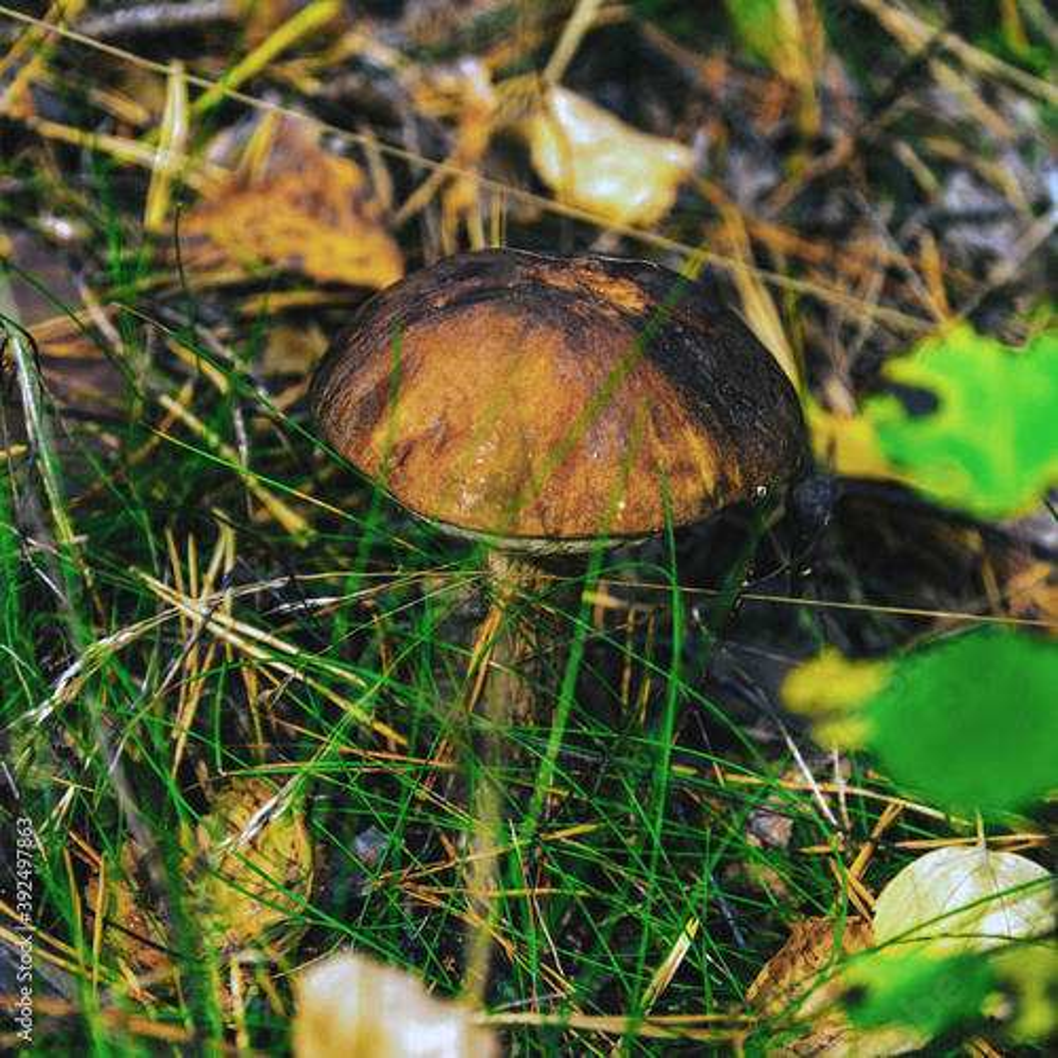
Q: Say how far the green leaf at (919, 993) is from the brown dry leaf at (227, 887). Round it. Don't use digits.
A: Eleven centimetres.
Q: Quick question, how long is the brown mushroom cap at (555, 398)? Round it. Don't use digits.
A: Eight centimetres.
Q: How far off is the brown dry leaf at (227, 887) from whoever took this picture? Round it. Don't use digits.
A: Twenty-three centimetres.
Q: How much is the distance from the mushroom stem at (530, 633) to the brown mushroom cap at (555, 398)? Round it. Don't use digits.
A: Six centimetres.
